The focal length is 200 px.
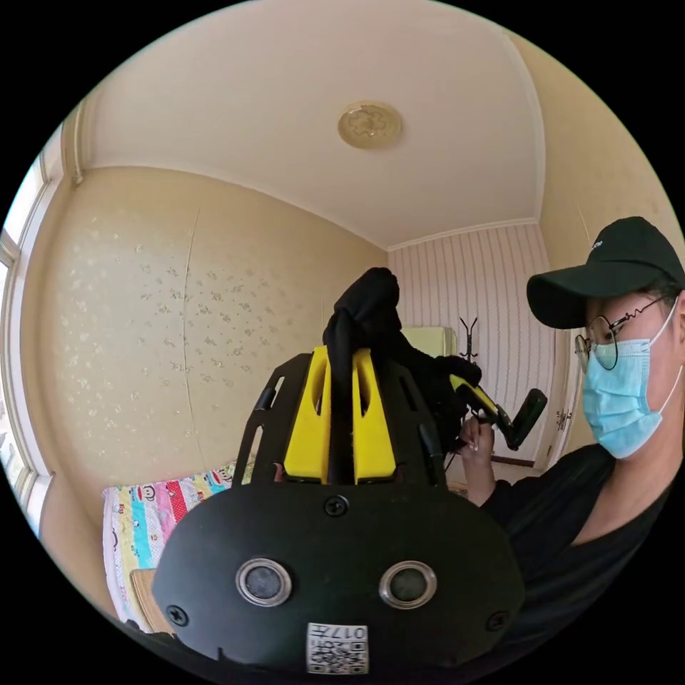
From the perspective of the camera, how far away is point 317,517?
4.4cm

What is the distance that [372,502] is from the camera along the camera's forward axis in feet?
0.155

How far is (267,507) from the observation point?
0.044 metres

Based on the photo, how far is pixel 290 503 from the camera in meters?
0.046

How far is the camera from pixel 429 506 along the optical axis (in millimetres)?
45

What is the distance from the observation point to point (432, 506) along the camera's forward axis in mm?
45
